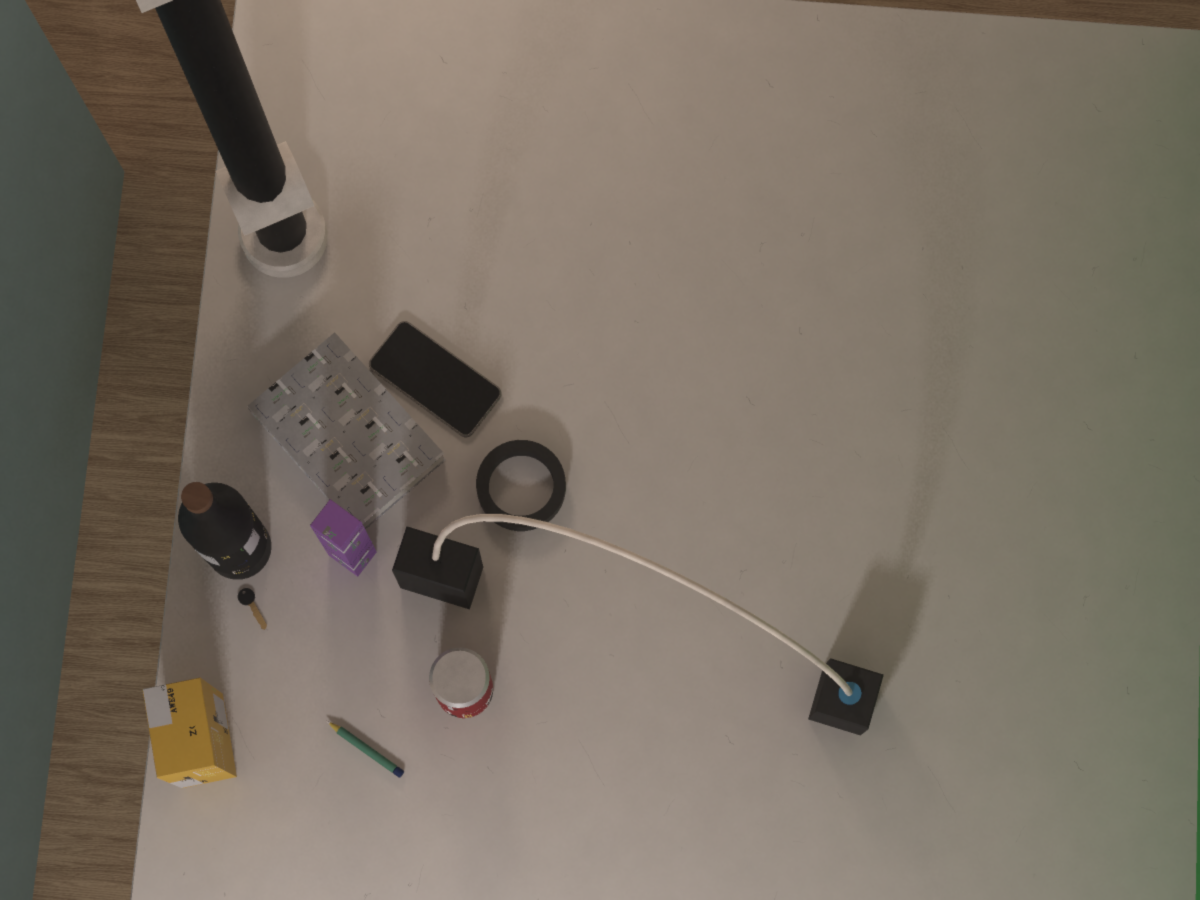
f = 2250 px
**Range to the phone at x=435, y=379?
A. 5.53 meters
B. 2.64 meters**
B. 2.64 meters

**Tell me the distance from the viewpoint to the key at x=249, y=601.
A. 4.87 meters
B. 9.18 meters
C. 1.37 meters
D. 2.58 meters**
D. 2.58 meters

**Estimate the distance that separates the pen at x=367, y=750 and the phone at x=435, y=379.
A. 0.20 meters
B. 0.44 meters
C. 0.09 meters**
B. 0.44 meters

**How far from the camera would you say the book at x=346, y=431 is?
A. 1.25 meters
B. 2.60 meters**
B. 2.60 meters

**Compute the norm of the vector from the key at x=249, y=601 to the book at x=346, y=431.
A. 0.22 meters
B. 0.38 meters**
A. 0.22 meters

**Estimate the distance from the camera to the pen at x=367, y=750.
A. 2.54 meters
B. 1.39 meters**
A. 2.54 meters

